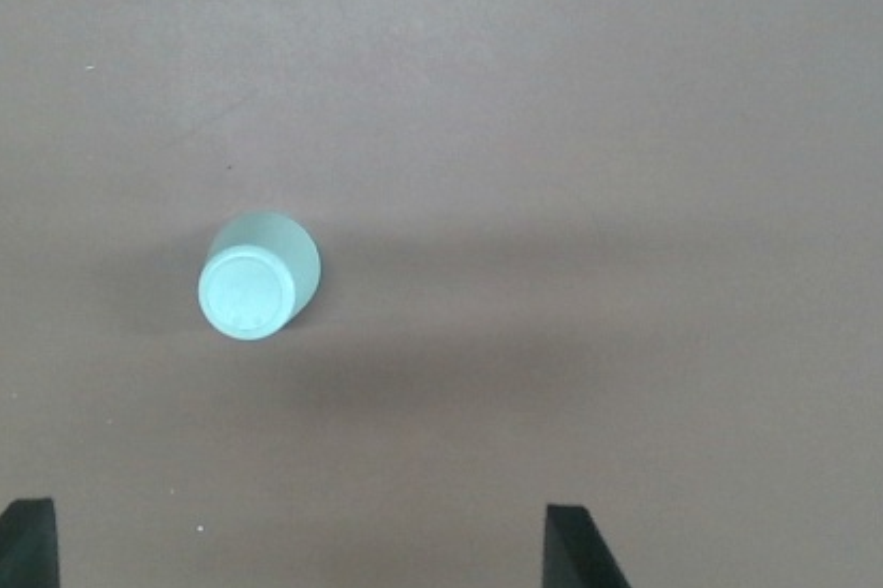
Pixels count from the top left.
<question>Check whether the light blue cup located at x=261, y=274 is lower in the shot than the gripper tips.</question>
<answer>No.</answer>
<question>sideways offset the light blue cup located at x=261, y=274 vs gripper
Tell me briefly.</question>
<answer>Roughly 45 millimetres to the left for the light blue cup located at x=261, y=274.</answer>
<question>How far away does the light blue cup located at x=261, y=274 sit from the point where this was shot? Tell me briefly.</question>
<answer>Close to 471 millimetres.</answer>
